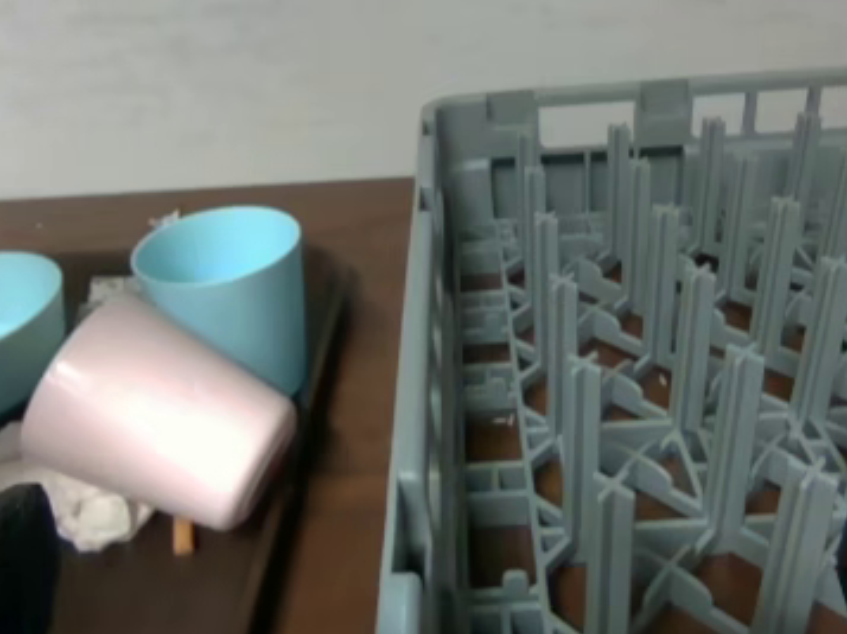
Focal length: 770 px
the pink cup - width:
8.8 centimeters.
